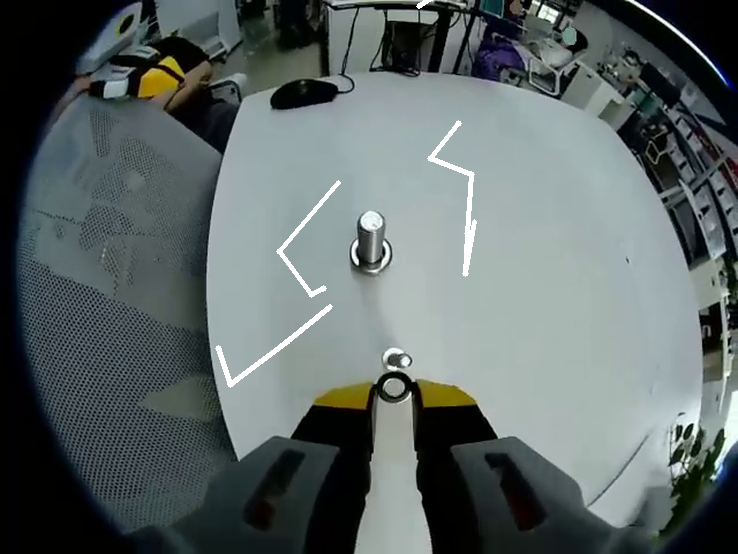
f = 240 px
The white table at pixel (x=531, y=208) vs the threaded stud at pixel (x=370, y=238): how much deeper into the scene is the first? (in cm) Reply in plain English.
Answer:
Relative to the camera, the white table at pixel (x=531, y=208) is deeper than the threaded stud at pixel (x=370, y=238) by 9.7 cm.
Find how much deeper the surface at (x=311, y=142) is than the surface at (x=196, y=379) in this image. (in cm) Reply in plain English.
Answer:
In this image, the surface at (x=311, y=142) is behind the surface at (x=196, y=379) by roughly 9.2 cm.
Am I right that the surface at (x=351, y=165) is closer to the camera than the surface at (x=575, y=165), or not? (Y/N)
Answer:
Y
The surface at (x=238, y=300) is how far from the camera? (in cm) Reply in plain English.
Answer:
The estimated depth of the surface at (x=238, y=300) from the camera is 20.0 cm.
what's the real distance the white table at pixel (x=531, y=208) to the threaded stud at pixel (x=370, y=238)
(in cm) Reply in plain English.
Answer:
Between the white table at pixel (x=531, y=208) and the threaded stud at pixel (x=370, y=238), the distance is 22.8 cm.
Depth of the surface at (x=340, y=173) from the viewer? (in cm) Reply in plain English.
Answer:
The camera depth at the surface at (x=340, y=173) is 25.5 cm.
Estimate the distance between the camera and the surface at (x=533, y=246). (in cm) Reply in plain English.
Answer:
The distance between the lens and the surface at (x=533, y=246) is 24.2 cm.
